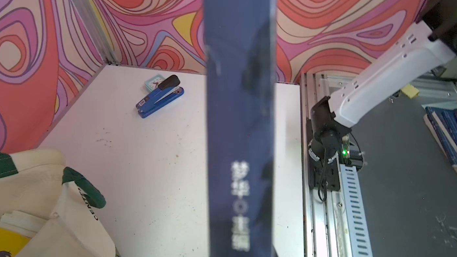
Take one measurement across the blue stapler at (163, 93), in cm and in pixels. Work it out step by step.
Real size ≈ 14.2 cm
Opposite edges: (138, 110), (179, 83)
Size in the image = sqrt((179 - 138)^2 + (110 - 83)^2) = 49 px
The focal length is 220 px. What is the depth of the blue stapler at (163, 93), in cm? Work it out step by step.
Distance from the camera = focal length * real size / size in the image = 220 * 14.2 / 49 = 63.8 cm
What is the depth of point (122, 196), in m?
0.51
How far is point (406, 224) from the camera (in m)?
0.47
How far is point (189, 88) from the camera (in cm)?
72.4
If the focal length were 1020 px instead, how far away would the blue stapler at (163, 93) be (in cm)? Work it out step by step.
Distance from the camera = focal length * real size / size in the image = 1020 * 14.2 / 49 = 295.6 cm
